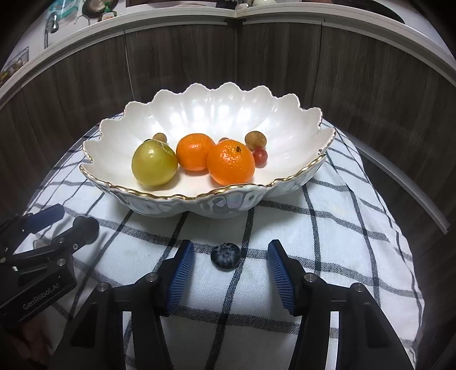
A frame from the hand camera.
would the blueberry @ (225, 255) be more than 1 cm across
Yes

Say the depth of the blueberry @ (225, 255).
Around 12 cm

